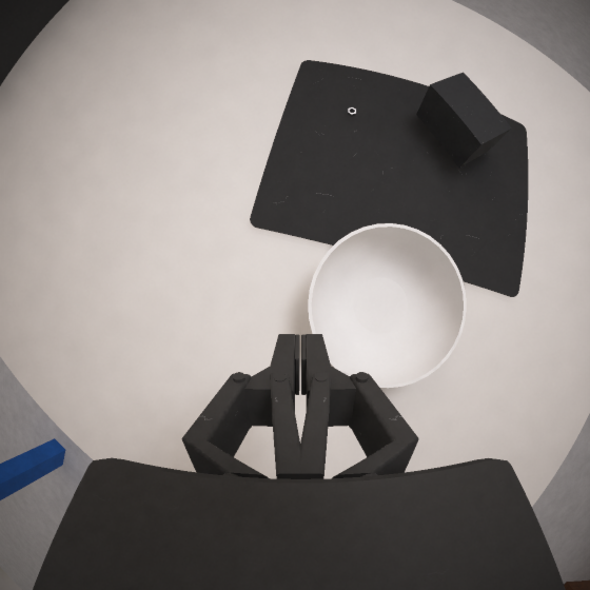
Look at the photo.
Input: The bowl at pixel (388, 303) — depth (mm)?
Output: 304
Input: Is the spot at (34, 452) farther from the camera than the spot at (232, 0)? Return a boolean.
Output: true
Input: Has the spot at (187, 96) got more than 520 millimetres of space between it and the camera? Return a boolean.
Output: false
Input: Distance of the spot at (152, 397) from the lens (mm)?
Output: 333
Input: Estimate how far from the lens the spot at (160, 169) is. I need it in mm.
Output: 340
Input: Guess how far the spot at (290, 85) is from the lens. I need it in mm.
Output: 328
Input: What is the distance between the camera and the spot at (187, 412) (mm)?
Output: 328
